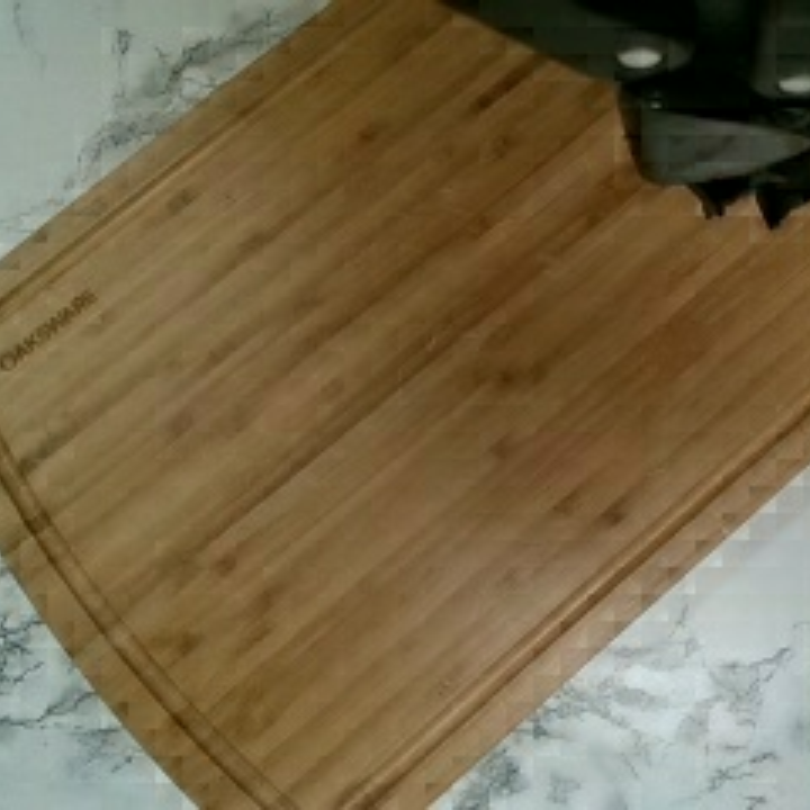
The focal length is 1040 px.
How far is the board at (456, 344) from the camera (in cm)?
45.7
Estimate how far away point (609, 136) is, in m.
0.455
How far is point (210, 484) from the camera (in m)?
0.433
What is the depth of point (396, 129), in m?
0.459
